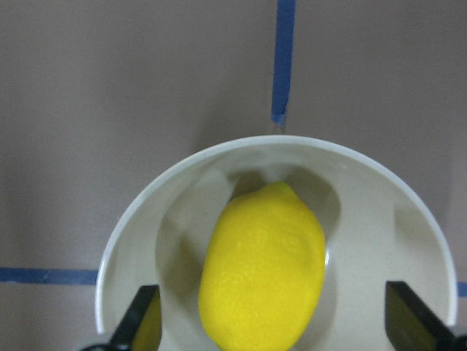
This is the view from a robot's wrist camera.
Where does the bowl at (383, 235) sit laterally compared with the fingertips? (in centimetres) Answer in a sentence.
The TCP must translate sideways to align with the bowl at (383, 235), by 6.1 centimetres right.
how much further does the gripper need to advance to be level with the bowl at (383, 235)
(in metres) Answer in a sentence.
The approach depth from the fingertips to the bowl at (383, 235) is about 0.035 metres.
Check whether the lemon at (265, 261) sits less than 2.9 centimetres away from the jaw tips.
Yes.
